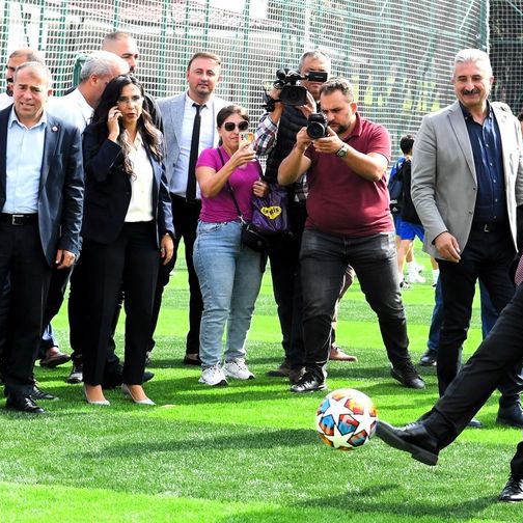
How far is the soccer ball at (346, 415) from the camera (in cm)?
561.3
